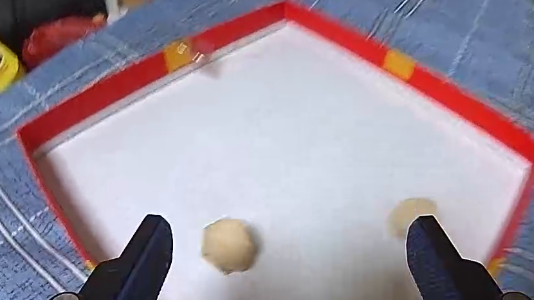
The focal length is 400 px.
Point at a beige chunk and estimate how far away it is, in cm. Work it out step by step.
Pixel: (228, 245)
Endpoints: (201, 245), (257, 245)
Span in the image = 257 - 201 = 56 px
Actual span ≈ 2.8 cm
Depth = focal length · actual span / span in the image = 400 · 2.8 / 56 = 20.0 cm
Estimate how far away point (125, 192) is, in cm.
22.3
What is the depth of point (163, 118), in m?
0.272
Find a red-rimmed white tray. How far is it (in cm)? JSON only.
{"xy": [307, 125], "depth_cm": 27.8}
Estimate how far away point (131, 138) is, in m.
0.255
